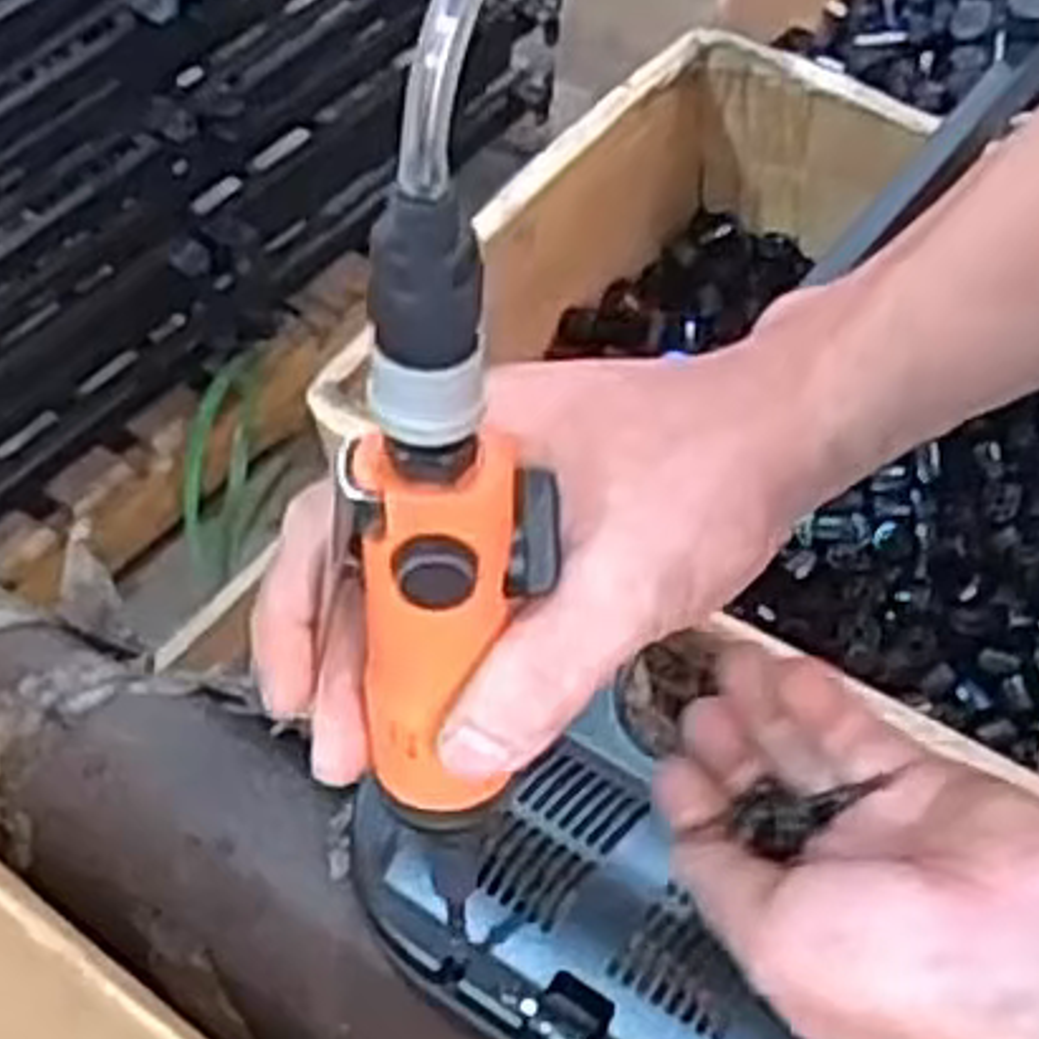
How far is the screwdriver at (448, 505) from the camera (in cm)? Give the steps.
Edges: (415, 195), (476, 811)
Physical size across the view ≈ 14.9 cm
Size in pixels = sqrt((476 - 415)^2 + (811 - 195)^2) = 619 px
Focal length ≈ 1630 px
Distance from the camera = focal length * physical size / size in pixels = 1630 * 14.9 / 619 = 39.2 cm
